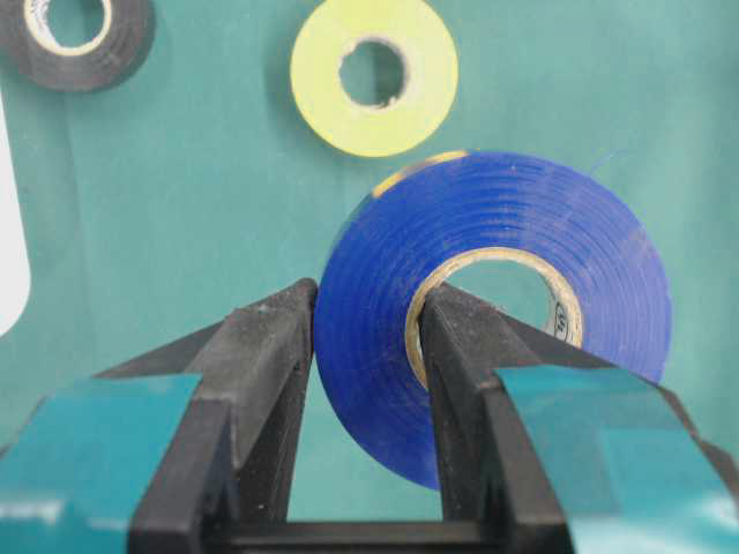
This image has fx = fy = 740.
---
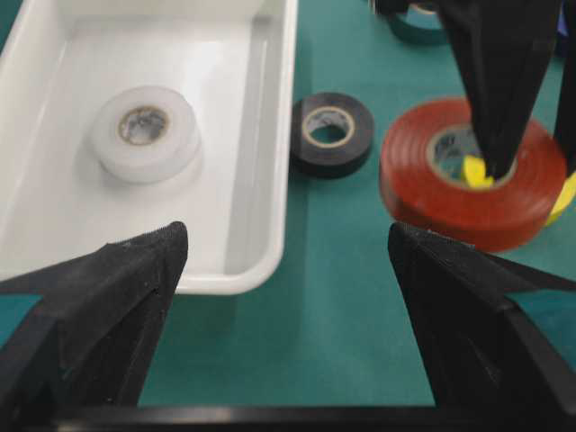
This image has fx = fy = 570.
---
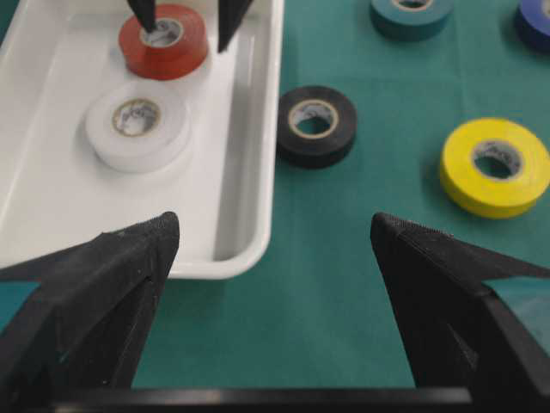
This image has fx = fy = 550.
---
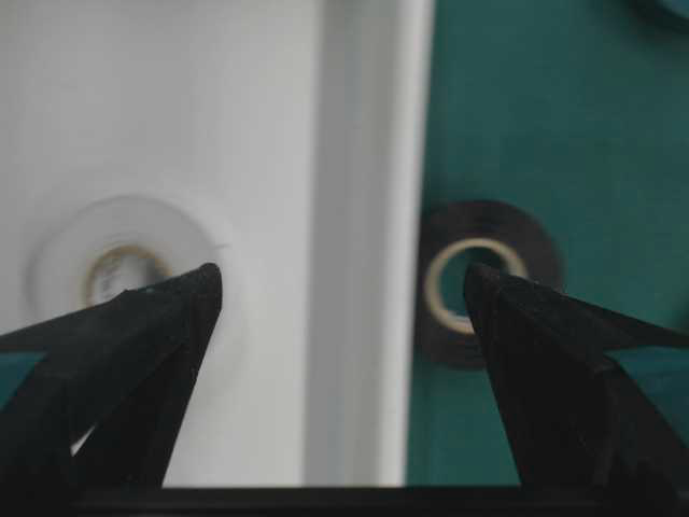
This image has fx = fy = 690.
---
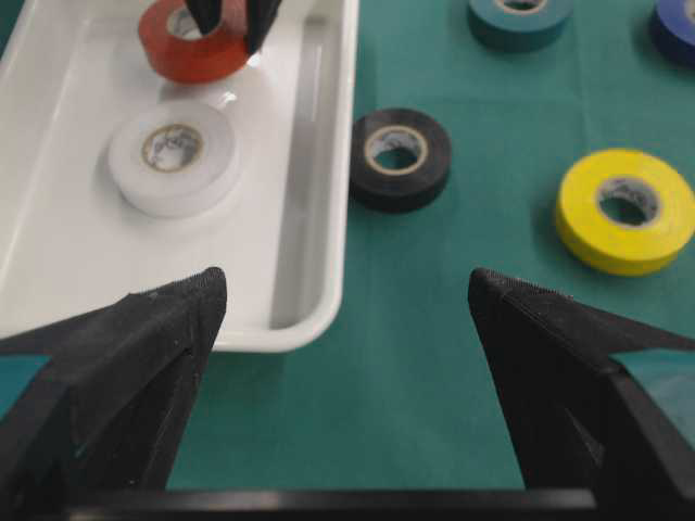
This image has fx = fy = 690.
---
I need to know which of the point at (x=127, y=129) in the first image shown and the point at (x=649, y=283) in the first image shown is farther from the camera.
point at (x=127, y=129) in the first image shown
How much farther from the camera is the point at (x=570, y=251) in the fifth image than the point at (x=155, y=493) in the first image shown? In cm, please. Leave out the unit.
32.3
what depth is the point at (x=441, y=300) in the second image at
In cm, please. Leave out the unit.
12.6
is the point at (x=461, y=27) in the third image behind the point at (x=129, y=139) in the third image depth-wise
yes
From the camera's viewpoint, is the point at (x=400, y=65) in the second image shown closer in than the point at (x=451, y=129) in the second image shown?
no
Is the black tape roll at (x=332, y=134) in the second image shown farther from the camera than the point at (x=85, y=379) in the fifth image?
yes
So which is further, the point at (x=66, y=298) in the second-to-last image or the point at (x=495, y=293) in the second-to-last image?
point at (x=66, y=298) in the second-to-last image
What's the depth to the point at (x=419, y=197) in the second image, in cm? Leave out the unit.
21.6
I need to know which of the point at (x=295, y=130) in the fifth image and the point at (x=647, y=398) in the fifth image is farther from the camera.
point at (x=295, y=130) in the fifth image
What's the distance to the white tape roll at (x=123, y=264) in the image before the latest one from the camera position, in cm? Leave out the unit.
27.8
